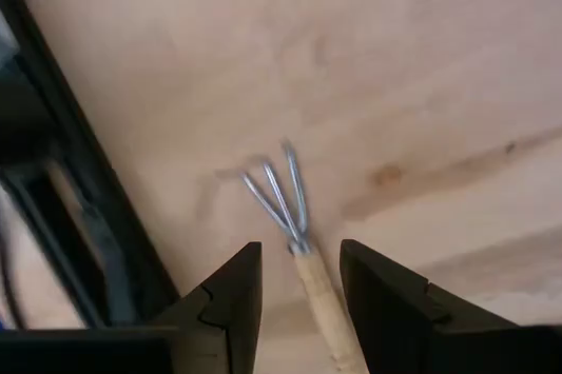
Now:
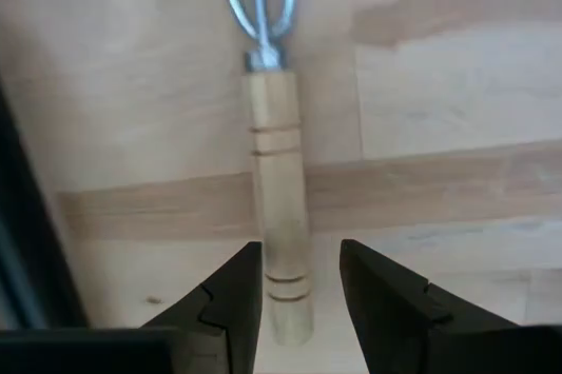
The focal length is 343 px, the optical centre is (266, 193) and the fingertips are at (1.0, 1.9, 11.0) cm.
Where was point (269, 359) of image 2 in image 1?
out of view
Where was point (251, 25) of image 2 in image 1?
[285, 224]
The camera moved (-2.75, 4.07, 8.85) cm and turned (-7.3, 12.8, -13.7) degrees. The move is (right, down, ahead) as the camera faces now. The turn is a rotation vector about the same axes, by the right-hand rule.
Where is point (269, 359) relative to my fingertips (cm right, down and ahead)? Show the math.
Same point in image 1: out of view, so can't triangulate
Depth by eye ≈ 15.0 cm
Right of the camera = (x - centre x) * depth / focal length = (269 - 266) * 15.0 / 343 = 0.1 cm
Down from the camera = (y - centre y) * depth / focal length = (359 - 193) * 15.0 / 343 = 7.3 cm
From the fingertips = (right, down, depth) - fingertips = (0.1, 7.3, 15.0) - (1.0, 1.9, 11.0) = (-0.9, 5.4, 4.0) cm
Between the fingers? no
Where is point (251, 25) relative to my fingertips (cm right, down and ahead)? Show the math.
Same point in image 1: (285, 224)
Lens distortion: small
Without the rotation = (285, 224) rotated by (7.3, -12.8, 13.7) degrees = (206, 175)
Shift in y = 175 - 25 = 150 px
Pixels from centre = 175 - 193 = -18 px
Depth = (focal length * move down - pixels from centre * move ahead) / shift = (343 * 4.07 - (-18) * 8.85) / 150 = (1396.01 - (-159.3)) / 150 = 1555.31 / 150 = 10.4 cm
Right of the camera = (x - centre x) * depth / focal length = (251 - 266) * 10.4 / 343 = -0.5 cm
Down from the camera = (y - centre y) * depth / focal length = (25 - 193) * 10.4 / 343 = -5.1 cm
From the fingertips = (right, down, depth) - fingertips = (-0.5, -5.1, 10.4) - (1.0, 1.9, 11.0) = (-1.5, -7.0, -0.6) cm
Between the fingers? no
